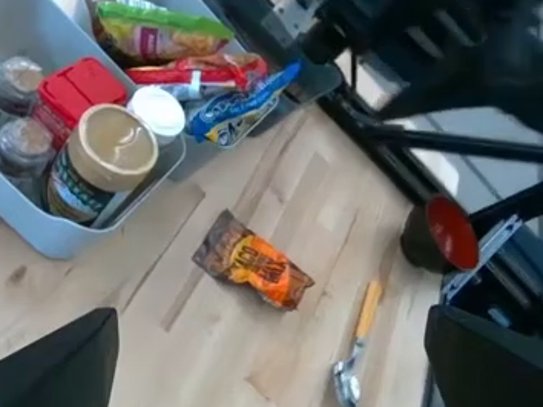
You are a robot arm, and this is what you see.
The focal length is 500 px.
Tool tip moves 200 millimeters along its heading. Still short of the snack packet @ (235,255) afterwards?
yes

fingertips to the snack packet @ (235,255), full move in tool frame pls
4 millimeters to the left / 135 millimeters down / 379 millimeters forward

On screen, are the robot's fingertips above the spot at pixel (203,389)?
yes

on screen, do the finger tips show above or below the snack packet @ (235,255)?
below

